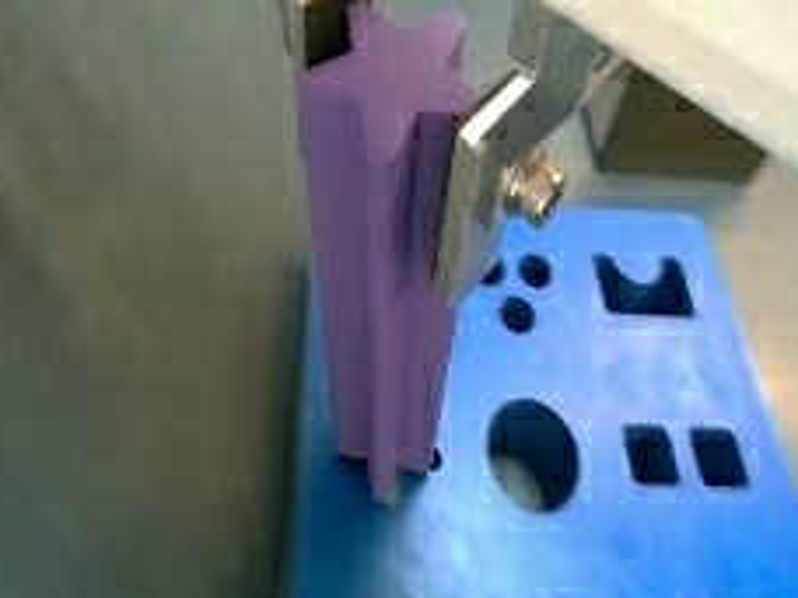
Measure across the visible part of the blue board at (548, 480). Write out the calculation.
Real span ≈ 22.7 cm
Opposite edges: (299, 480), (792, 480)
Apparent span = 792 - 299 = 493 px
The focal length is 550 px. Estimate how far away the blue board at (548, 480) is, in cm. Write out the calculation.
Depth = focal length * real span / apparent span = 550 * 22.7 / 493 = 25.3 cm
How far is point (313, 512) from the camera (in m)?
0.24
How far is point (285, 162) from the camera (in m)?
0.36
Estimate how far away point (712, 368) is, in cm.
27.6
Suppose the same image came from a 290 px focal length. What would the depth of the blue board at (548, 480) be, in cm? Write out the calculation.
Depth = focal length * real span / apparent span = 290 * 22.7 / 493 = 13.4 cm
